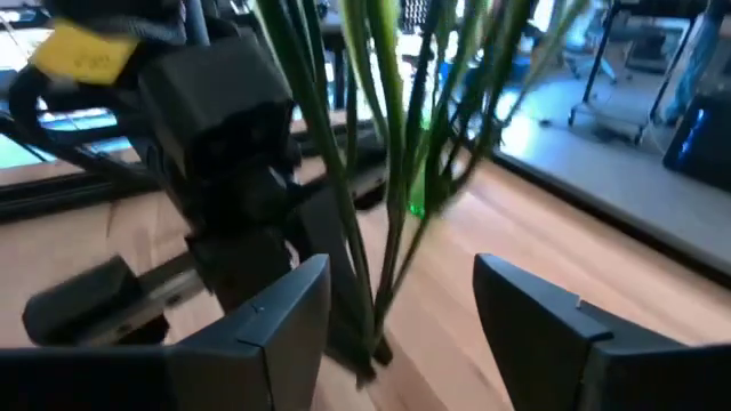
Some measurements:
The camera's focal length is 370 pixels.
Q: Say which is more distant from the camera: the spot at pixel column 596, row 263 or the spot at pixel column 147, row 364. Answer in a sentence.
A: Between the spot at pixel column 147, row 364 and the spot at pixel column 596, row 263, the one that lies farther from the camera is the spot at pixel column 596, row 263.
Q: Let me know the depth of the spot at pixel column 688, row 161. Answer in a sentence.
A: The distance between the lens and the spot at pixel column 688, row 161 is 2.632 m.
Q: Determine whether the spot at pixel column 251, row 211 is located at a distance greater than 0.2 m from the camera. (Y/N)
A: N
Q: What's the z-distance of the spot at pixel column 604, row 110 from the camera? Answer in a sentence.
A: In this image, the depth of the spot at pixel column 604, row 110 is roughly 3.363 m.
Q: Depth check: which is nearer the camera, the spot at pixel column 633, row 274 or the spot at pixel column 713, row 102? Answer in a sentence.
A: Between the spot at pixel column 633, row 274 and the spot at pixel column 713, row 102, the one closer to the camera is the spot at pixel column 633, row 274.
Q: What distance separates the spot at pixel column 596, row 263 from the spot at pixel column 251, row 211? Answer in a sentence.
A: Measured in 3D, the distance from the spot at pixel column 596, row 263 to the spot at pixel column 251, row 211 is 0.387 m.
